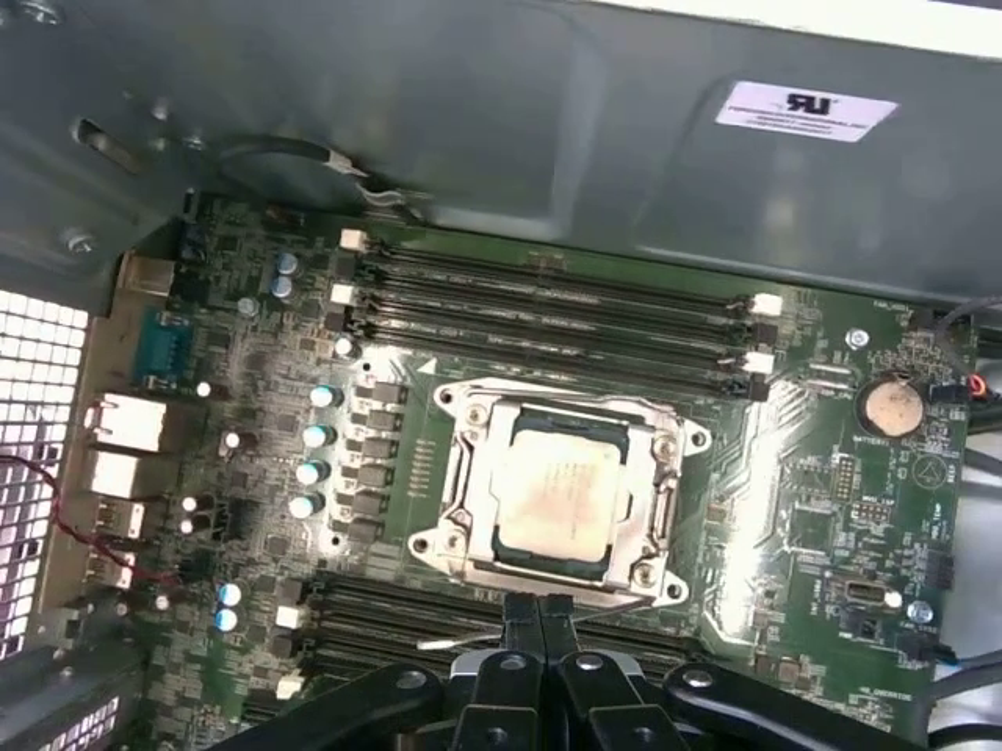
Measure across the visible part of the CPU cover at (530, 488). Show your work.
Real size ≈ 8.2 cm
Opposite edges: (447, 476), (673, 510)
Size in the image = √((673 − 447)² + (510 − 476)²) = 229 px
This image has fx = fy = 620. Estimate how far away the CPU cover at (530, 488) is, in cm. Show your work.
Depth = focal length × real size ÷ size in the image = 620 × 8.2 ÷ 229 = 22.2 cm
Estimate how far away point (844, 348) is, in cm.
22.9
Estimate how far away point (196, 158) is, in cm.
19.5
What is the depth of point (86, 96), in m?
0.150
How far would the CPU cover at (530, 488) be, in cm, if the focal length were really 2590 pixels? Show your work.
Depth = focal length × real size ÷ size in the image = 2590 × 8.2 ÷ 229 = 92.7 cm
